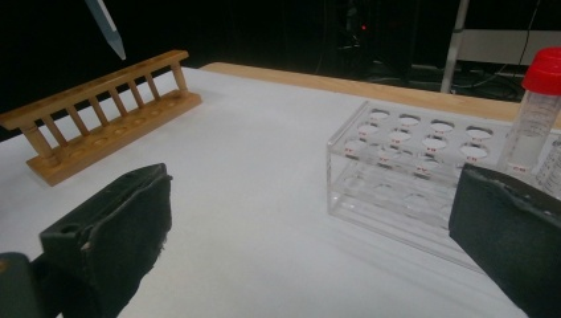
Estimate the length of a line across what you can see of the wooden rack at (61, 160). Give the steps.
Physical span: about 21.7 cm
Edges: (33, 147), (187, 90)
Apparent span = sqrt((187 - 33)^2 + (147 - 90)^2) = 164 px
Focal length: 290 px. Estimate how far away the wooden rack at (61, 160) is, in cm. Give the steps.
Distance from the camera = focal length * physical span / apparent span = 290 * 21.7 / 164 = 38.4 cm
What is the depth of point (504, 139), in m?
0.194
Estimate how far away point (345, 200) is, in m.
0.259
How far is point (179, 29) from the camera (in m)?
1.388
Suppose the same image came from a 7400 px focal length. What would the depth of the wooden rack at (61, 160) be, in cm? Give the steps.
Distance from the camera = focal length * physical span / apparent span = 7400 * 21.7 / 164 = 979.1 cm
